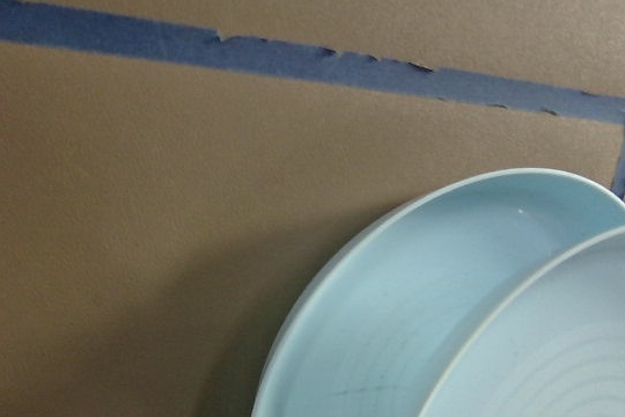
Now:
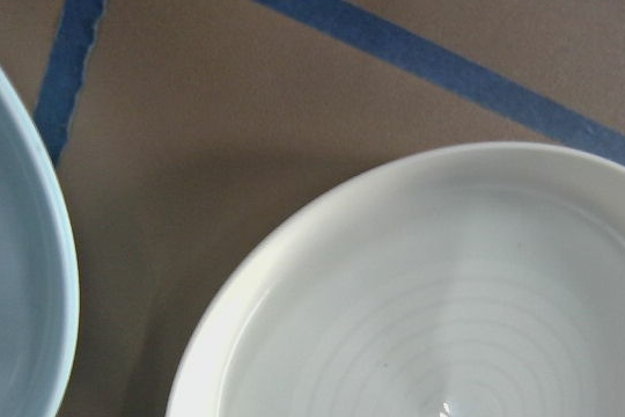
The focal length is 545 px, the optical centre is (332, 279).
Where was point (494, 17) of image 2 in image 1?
out of view
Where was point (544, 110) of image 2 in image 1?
out of view
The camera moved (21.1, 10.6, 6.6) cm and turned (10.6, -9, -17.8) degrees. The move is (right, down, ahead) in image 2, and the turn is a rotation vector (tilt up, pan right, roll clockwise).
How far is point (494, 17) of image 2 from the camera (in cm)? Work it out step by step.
In image 1: out of view, so can't triangulate
Depth: about 15.3 cm
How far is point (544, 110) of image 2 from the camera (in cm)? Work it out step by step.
In image 1: out of view, so can't triangulate
Depth: about 16.2 cm
